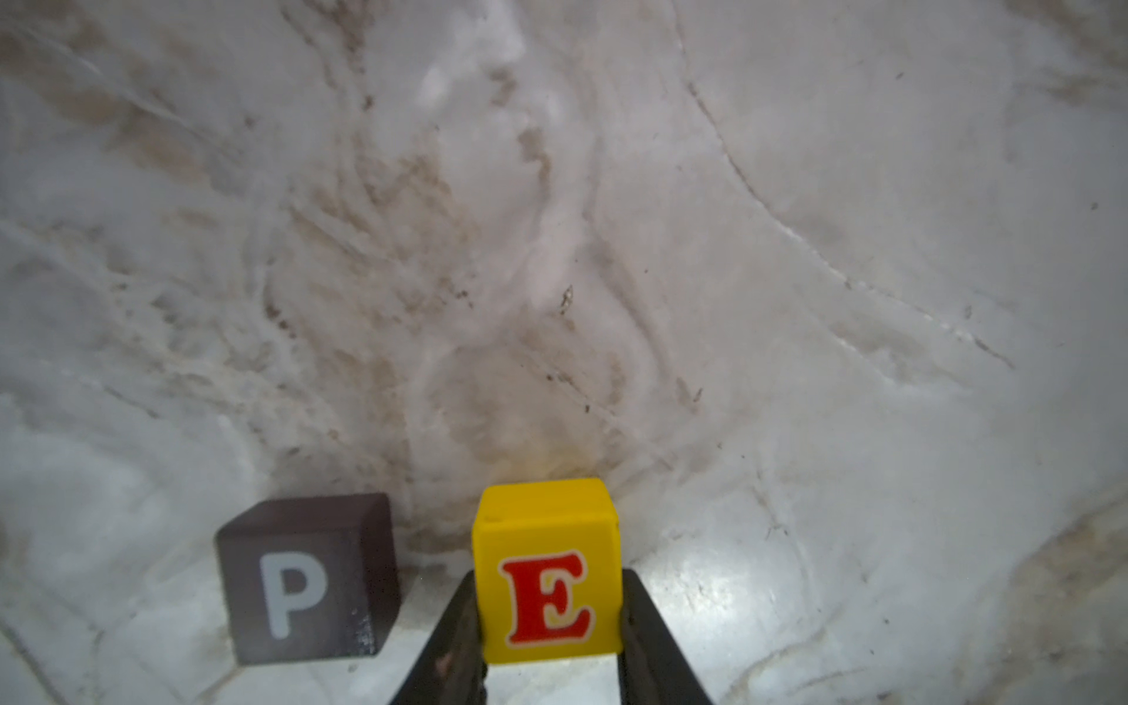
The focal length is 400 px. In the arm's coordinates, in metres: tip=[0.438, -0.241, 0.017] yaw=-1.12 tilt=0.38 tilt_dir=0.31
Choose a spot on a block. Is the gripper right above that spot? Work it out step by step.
Block: pixel (307, 554)
Going straight down, the gripper lands at: (557, 590)
Error right in the picture ≈ -0.051 m
Error up in the picture ≈ 0.016 m
Picture right, in the arm's axes = (cos(yaw), sin(yaw)) = (cos(-1.12), sin(-1.12)) = (0.436, -0.900)
Picture up, in the arm's axes = (-sin(yaw), cos(yaw)) = (0.900, 0.436)
Move = error right × picture right + error up × picture up = -0.051 × (0.436, -0.900) + 0.016 × (0.900, 0.436) = (-0.008, 0.053) m
Goal = tip + move = (0.438, -0.241) + (-0.008, 0.053) = (0.430, -0.188) m
Distance to move = √((-0.008)² + 0.053²) = 0.054 m
Lined up (within 0.02 m)? 0.054 ≥ 0.02, so no
